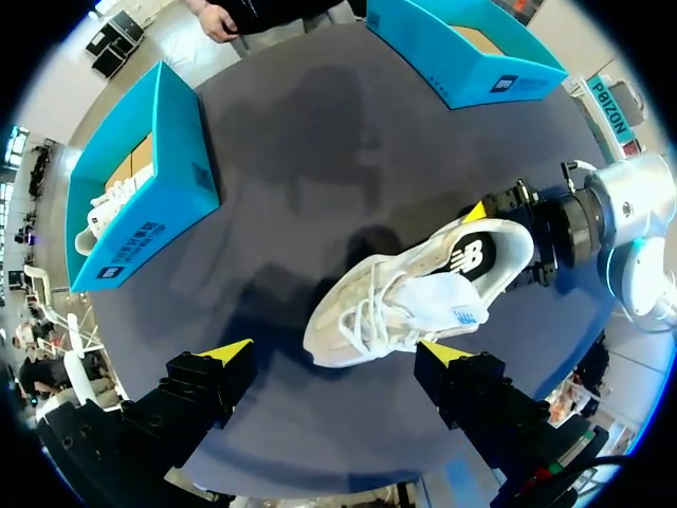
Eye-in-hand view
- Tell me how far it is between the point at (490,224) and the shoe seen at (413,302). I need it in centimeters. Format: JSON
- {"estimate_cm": 12}
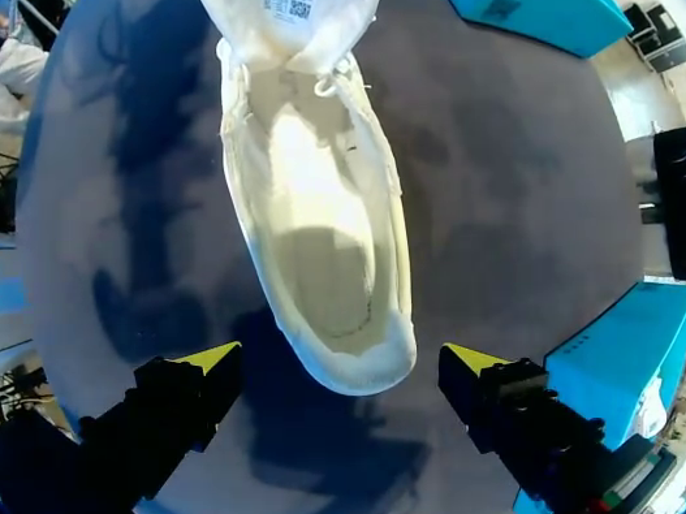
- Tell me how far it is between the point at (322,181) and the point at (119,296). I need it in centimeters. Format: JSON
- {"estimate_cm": 21}
